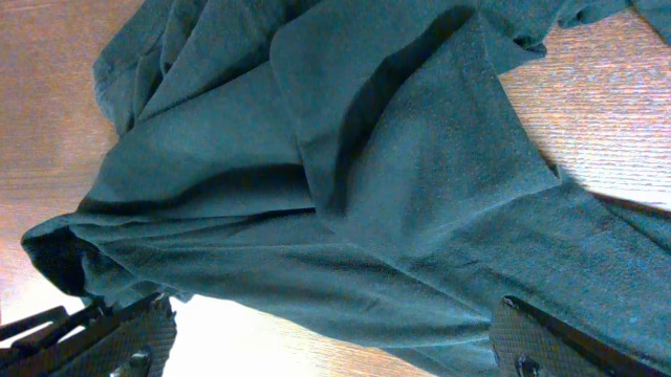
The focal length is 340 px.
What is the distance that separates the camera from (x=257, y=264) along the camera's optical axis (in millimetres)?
261

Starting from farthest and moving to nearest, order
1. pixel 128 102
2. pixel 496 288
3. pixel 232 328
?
pixel 232 328, pixel 128 102, pixel 496 288

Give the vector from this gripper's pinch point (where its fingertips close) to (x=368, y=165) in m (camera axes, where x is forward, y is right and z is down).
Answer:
(0.102, 0.021, -0.047)

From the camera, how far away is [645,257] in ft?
0.63

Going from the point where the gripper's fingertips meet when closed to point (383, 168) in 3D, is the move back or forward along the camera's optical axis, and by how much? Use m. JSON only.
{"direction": "forward", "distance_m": 0.098}

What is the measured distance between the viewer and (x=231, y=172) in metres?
0.24

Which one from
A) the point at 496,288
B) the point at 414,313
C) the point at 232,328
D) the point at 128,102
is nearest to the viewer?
the point at 496,288

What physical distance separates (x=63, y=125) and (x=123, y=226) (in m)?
0.13

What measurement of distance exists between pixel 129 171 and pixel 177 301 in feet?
0.43

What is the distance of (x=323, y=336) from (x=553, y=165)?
20.6cm

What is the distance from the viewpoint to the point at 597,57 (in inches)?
7.00

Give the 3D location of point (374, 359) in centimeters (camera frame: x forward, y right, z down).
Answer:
(26.5, 3.3, 13.5)

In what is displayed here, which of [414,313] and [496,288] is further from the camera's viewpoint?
[414,313]

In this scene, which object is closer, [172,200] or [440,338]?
[440,338]

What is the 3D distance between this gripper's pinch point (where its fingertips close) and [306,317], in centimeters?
17.9

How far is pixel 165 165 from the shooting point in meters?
0.25

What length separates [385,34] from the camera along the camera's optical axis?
19.2cm

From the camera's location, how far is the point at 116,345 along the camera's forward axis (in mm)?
70

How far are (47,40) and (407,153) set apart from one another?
32.6 cm

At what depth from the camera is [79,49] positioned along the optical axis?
284 mm

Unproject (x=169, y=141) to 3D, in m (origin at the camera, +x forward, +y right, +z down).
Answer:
(0.244, -0.118, -0.033)

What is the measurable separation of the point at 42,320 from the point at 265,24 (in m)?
0.30

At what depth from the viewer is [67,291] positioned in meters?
0.30

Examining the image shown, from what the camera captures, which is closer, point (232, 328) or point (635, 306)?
point (635, 306)

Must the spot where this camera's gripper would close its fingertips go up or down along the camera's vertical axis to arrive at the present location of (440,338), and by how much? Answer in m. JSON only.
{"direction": "down", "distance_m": 0.072}

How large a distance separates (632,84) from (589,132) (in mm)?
29

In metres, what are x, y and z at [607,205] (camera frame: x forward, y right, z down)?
(0.192, 0.157, 0.011)
